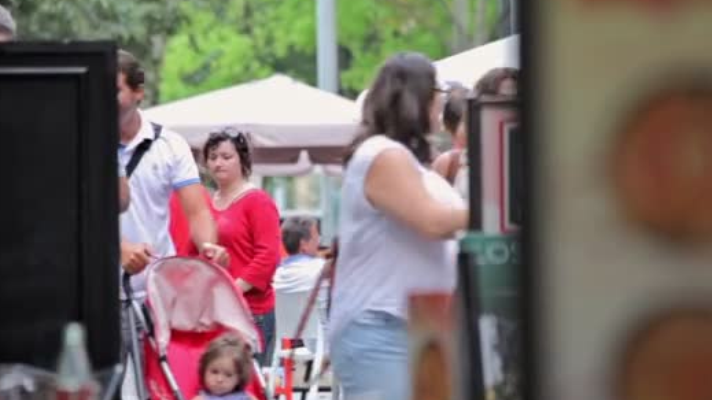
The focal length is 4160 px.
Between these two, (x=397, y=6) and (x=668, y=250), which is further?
(x=397, y=6)

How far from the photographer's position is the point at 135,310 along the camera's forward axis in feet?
53.9

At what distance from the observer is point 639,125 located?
5870 millimetres

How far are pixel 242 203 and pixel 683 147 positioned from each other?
49.4 feet

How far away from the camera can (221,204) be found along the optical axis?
21.2m

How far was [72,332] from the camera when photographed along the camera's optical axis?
8.98m

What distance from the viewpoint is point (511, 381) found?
32.3ft

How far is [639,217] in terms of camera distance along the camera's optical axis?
5859mm

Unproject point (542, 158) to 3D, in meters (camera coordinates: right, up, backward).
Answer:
(0.26, 0.06, -5.75)

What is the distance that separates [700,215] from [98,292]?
5.00 m

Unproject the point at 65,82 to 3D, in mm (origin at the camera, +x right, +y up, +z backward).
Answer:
(-743, 300, -10626)

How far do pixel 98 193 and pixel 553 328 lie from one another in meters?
4.93

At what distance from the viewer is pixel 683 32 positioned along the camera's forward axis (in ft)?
19.0

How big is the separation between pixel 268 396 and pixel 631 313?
11.8 meters

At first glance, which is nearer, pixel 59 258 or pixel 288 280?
pixel 59 258

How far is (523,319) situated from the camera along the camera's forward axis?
19.1ft

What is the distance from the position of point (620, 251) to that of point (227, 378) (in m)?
11.1

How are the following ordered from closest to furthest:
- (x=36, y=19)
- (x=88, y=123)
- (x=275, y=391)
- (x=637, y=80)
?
(x=637, y=80)
(x=88, y=123)
(x=275, y=391)
(x=36, y=19)

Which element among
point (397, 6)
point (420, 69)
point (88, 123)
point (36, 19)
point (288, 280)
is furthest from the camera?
point (397, 6)

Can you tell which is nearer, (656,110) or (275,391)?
(656,110)

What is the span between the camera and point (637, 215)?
5855 mm

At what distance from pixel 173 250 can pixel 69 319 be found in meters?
6.47

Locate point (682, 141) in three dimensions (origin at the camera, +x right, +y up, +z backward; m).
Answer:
(0.46, 0.08, -5.89)
